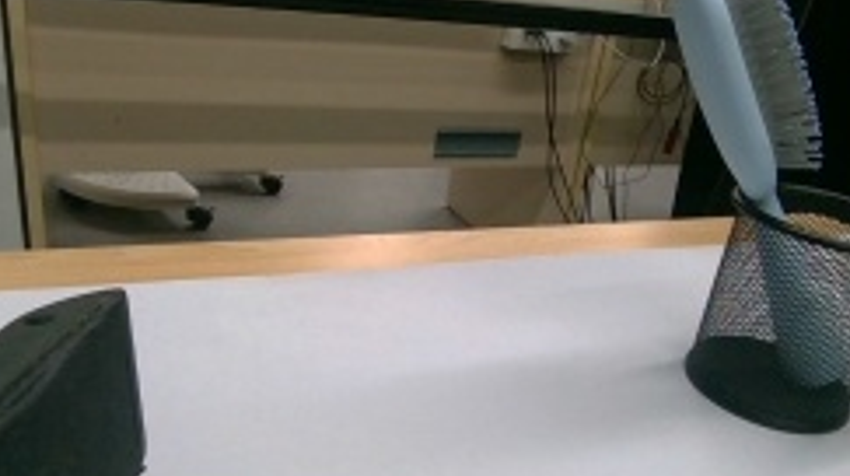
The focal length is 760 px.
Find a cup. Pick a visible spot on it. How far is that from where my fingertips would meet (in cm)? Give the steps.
Where the fingertips would meet: at (486, 319), depth ≈ 11.4 cm
Cup: at (813, 264), depth ≈ 33.1 cm
Ahead = object depth − fingertip depth = 33.1 − 11.4 = 21.7 cm
Right of the fingertips ≈ 16.1 cm
Down from the fingertips ≈ -1.0 cm
Straight-line distance = √(ahead² + right² + down²) = √(21.7² + 16.1² + (-1.0)²) = 27.0 cm
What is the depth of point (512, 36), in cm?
158.5
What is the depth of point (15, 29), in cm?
123.3
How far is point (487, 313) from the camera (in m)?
0.433
